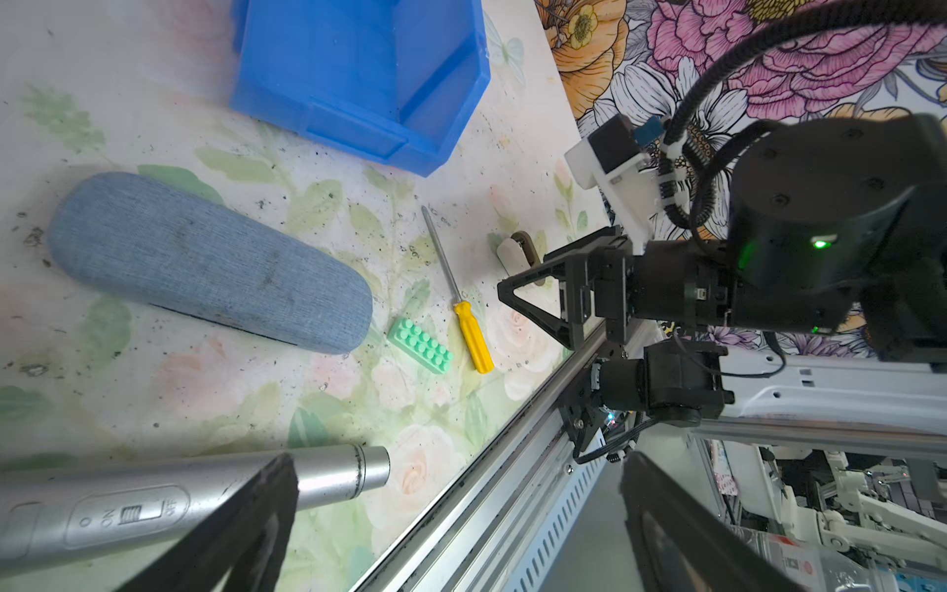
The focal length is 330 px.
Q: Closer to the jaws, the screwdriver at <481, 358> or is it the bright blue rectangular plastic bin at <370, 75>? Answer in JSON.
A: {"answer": "screwdriver"}
